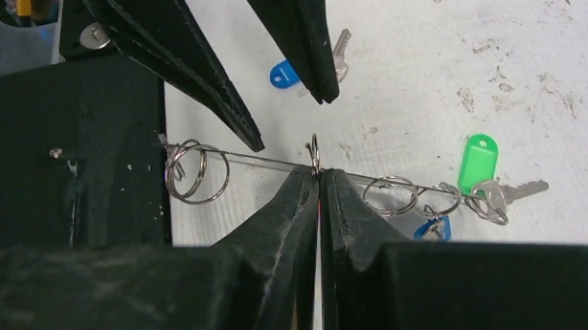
Question: Viewing this photo on a small screen that starts at the top and scrolls down, which of the blue-tagged key at (283, 77) or the green-tagged key at (478, 166) comes into view last?
Answer: the green-tagged key

Question: Which way should I slide the picture under the crop box to centre the green-tagged key at (478, 166), right or left?
Answer: left

Question: If the photo were a map with north at the top, would the blue-tagged key at (283, 77) be south of the green-tagged key at (478, 166)?
Answer: no

